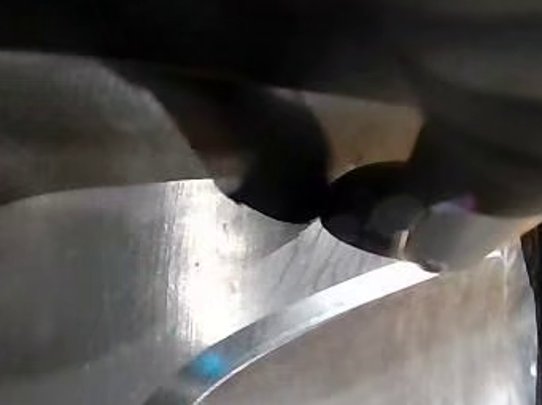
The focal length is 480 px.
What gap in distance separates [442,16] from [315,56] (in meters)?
0.027

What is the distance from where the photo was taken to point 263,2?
78 millimetres

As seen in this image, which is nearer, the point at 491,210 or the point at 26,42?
the point at 26,42

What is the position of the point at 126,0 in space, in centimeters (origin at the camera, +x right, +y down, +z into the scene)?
(-2.0, -2.8, 6.7)

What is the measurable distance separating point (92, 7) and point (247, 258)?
53 millimetres

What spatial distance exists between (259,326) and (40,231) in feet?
0.167

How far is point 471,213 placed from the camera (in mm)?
86

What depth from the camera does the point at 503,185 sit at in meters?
0.080

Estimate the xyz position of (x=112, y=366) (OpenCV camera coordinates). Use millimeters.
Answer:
(-27, 28, 78)

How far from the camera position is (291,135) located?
101 millimetres

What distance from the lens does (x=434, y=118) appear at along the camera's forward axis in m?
0.080

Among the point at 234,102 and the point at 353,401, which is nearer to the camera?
the point at 234,102

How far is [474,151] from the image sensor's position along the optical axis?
0.258 feet

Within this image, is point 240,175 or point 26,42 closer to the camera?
point 26,42

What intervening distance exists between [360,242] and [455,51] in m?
0.046

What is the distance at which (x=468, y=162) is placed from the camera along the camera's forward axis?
3.19 inches

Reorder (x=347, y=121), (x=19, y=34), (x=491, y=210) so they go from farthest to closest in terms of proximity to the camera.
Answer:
1. (x=347, y=121)
2. (x=491, y=210)
3. (x=19, y=34)

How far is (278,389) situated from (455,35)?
78mm

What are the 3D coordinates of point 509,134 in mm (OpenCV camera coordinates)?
(32, -9, 73)

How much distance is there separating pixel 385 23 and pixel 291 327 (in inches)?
2.52

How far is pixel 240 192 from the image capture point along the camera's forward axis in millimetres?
96

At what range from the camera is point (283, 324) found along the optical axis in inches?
4.16

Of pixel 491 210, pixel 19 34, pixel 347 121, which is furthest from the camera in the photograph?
pixel 347 121
